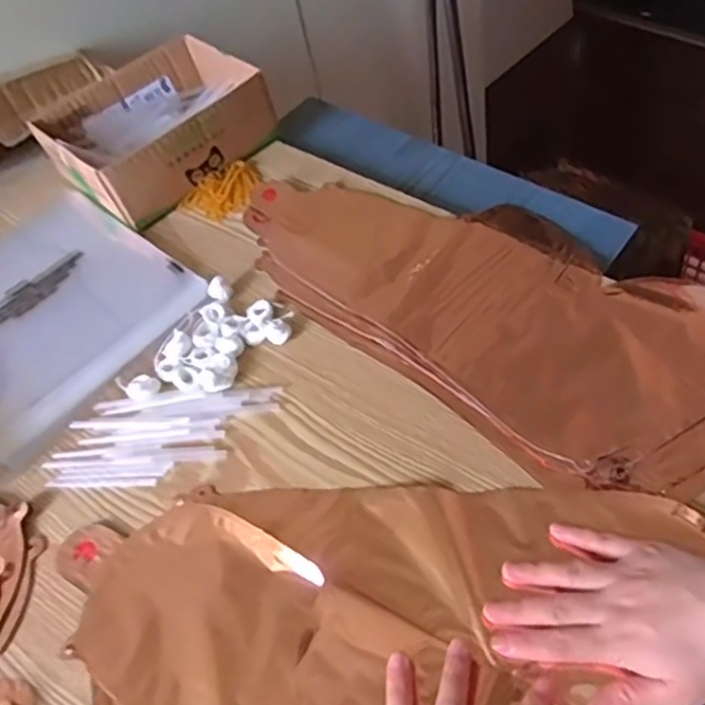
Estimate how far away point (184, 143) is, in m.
0.640
